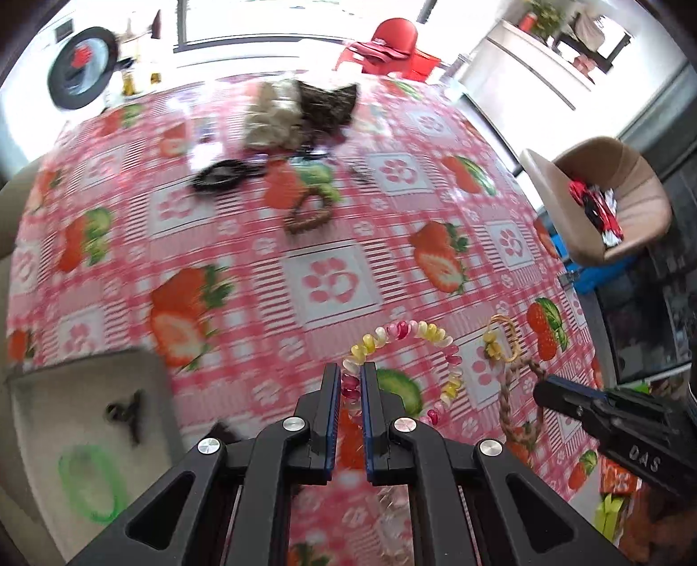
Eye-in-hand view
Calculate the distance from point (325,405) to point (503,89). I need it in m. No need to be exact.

2.27 meters.

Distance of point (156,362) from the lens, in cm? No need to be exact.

16 centimeters.

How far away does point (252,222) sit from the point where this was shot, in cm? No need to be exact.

25 centimeters.

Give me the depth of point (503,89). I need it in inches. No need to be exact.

55 inches.

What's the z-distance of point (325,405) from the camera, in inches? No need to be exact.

3 inches.

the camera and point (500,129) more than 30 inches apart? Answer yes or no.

Yes.

